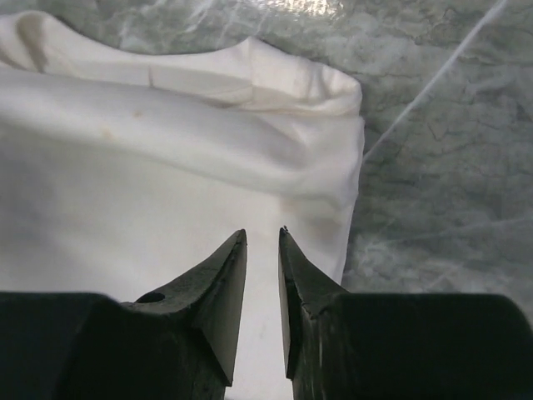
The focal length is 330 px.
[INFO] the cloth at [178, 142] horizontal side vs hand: left
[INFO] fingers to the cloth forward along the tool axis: 3 cm
